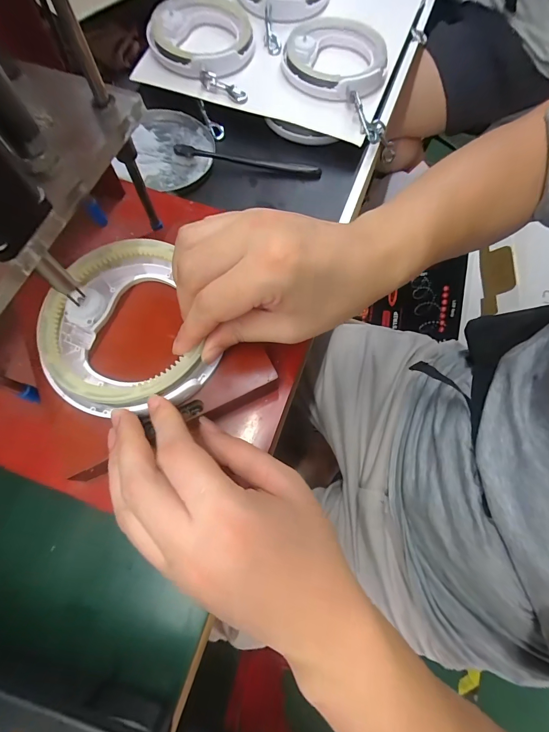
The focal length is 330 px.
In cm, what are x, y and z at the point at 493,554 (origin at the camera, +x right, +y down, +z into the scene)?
(19.9, 17.1, 30.2)

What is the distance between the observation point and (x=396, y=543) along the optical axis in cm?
40.5

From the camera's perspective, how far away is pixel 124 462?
183mm

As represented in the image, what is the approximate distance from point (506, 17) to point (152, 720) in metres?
1.213

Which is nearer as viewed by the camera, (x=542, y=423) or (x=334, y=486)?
(x=542, y=423)

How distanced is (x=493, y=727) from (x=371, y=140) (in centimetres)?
54.0

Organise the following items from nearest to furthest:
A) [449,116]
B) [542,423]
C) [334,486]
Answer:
[542,423], [334,486], [449,116]

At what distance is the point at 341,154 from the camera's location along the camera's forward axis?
0.404 m

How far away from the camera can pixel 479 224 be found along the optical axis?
262 mm

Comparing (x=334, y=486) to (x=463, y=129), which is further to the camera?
(x=463, y=129)

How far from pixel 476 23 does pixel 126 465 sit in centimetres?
104.2

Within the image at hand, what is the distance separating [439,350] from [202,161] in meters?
0.409

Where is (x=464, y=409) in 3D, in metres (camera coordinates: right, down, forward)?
(0.204, 0.047, 0.357)

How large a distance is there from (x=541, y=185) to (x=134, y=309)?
1.083 ft

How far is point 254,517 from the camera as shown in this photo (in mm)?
162

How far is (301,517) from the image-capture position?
0.592 feet

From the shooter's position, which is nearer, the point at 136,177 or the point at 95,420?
the point at 95,420

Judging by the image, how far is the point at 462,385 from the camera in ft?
1.269

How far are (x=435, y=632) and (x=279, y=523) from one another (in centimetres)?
36.0

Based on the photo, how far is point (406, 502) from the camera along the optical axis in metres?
0.384

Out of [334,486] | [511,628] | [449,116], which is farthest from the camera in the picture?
[449,116]

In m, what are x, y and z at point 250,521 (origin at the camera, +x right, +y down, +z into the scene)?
(-0.011, 0.075, 0.159)

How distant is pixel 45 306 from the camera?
236 mm
